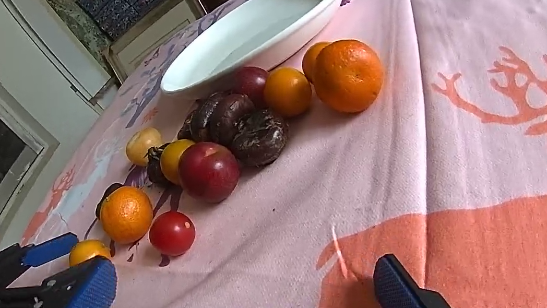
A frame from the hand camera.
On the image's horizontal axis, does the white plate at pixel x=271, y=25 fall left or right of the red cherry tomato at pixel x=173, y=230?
Right
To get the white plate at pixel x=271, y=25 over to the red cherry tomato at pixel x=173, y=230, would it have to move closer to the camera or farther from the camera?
Closer
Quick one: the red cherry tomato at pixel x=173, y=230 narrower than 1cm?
No
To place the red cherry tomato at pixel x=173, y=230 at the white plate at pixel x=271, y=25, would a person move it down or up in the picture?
Up
